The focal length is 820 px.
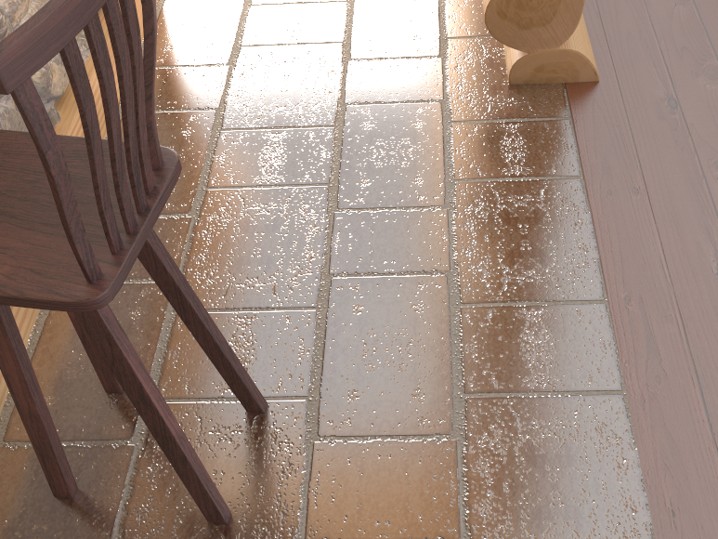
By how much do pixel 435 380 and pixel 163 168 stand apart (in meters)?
0.98

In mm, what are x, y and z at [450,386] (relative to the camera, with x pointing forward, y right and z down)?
(2158, 240, 307)

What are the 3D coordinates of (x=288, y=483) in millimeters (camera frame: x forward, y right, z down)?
(2021, -171, 522)

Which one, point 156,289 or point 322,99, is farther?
point 322,99

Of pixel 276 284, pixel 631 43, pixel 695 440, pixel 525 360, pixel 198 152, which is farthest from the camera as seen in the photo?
pixel 631 43

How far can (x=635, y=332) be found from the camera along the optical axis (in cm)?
222

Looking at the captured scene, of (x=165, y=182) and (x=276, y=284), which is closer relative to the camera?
(x=165, y=182)

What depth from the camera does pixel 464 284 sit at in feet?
7.81

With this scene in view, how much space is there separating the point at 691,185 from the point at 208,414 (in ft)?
5.36

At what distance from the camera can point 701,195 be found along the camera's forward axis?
8.31ft

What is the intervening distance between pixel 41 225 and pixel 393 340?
1.08 meters

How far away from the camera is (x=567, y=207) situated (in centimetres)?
255

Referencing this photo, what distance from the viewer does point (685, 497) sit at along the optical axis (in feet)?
6.22

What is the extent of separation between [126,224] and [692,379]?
1485 mm

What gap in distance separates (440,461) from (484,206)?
898 mm

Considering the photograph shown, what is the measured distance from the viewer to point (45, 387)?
2.28 m

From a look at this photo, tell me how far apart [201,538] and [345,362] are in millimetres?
581

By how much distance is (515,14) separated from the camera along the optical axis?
2769mm

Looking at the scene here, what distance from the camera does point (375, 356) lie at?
2.25 m

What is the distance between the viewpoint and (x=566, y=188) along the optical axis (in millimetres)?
2607

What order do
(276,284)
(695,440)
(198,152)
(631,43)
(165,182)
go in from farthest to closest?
(631,43)
(198,152)
(276,284)
(695,440)
(165,182)

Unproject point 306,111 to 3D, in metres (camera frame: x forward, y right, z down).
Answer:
(2.98, -0.19, -0.57)
